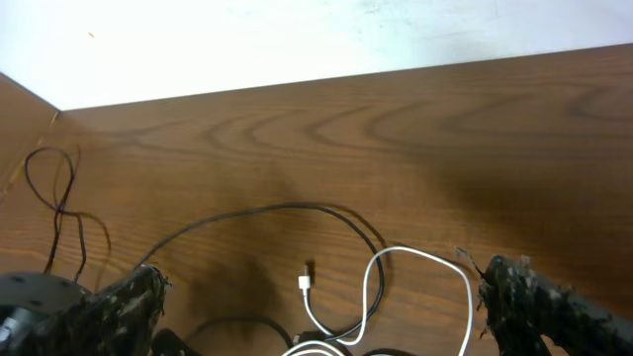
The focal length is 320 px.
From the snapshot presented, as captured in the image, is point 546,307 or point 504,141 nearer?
point 546,307

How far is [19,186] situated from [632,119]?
42.28 inches

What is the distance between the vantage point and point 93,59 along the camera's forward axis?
60.9 centimetres

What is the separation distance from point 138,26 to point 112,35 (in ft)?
0.229

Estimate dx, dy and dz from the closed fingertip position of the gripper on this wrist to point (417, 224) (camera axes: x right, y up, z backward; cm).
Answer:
(12.0, -2.1, -27.4)

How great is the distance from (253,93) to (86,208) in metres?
0.378

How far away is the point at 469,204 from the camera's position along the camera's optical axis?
35.9 cm

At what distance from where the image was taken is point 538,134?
369 mm

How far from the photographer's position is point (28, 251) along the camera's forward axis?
59.2cm

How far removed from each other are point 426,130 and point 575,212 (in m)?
0.182

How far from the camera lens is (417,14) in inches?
15.62

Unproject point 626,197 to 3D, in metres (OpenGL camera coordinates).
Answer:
(0.306, -0.020, -0.311)

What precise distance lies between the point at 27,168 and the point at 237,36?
2.095ft

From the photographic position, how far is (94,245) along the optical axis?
1.763ft

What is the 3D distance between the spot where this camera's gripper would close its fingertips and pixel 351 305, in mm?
281

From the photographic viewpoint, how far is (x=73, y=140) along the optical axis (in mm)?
726

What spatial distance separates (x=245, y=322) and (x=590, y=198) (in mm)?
399

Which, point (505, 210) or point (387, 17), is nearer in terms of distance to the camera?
point (505, 210)

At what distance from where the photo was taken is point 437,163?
39.6 cm

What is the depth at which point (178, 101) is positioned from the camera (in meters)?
0.654

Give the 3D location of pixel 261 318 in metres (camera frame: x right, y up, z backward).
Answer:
(-0.062, -0.169, -0.379)

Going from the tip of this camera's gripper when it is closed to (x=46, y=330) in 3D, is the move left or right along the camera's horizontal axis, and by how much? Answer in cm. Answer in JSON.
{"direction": "left", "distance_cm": 4.9}

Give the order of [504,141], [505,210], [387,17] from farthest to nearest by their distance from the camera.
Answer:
[387,17]
[504,141]
[505,210]

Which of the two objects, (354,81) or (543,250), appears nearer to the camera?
(543,250)

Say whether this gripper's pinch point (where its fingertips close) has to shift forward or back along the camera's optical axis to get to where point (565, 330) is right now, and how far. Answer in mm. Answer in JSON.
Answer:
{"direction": "back", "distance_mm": 30}

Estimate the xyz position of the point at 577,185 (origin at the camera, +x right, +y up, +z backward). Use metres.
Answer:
(0.275, -0.009, -0.331)

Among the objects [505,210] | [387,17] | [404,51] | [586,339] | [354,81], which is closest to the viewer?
[586,339]
